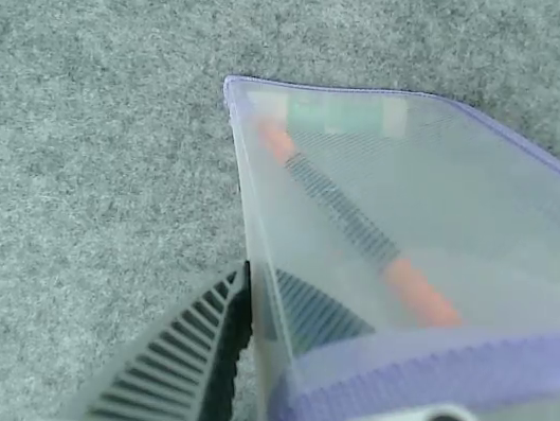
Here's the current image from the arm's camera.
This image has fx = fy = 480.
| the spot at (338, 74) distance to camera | 0.267 m |
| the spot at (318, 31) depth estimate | 0.267 m |
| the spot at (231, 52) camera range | 0.262 m |
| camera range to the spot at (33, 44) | 0.254 m |
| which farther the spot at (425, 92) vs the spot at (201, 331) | The spot at (425, 92) |
